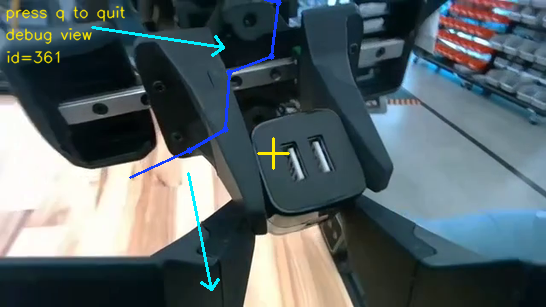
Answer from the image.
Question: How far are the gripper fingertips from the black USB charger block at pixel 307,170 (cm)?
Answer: 3.1 centimetres.

